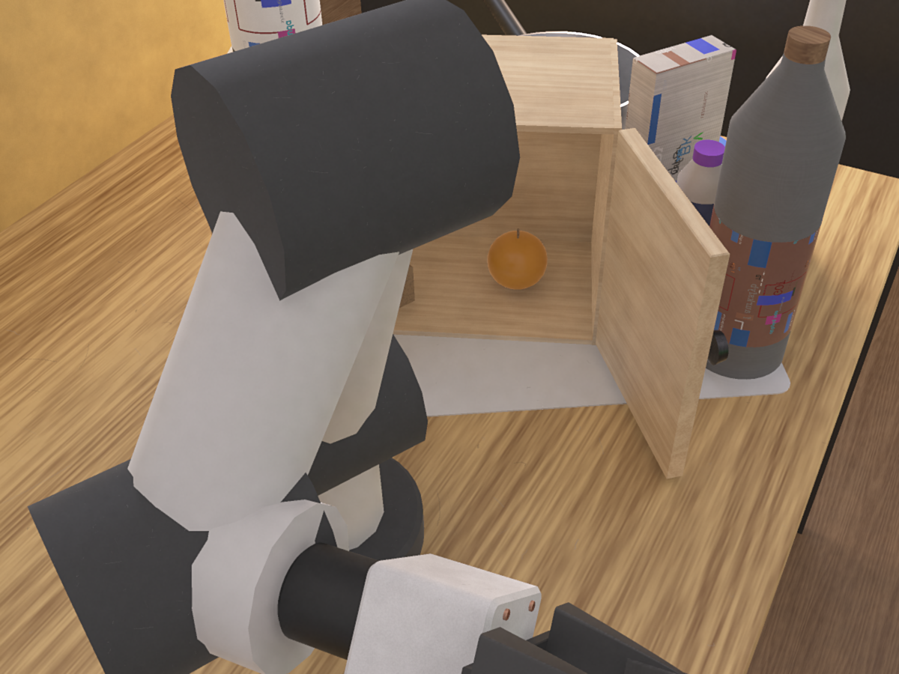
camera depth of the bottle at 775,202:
77.1 centimetres.
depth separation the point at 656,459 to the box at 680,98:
17.9 centimetres.
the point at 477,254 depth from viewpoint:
103.5 centimetres.
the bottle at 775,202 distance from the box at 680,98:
27.2 centimetres.
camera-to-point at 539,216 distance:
103.2 centimetres.
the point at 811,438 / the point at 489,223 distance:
39.2 centimetres.
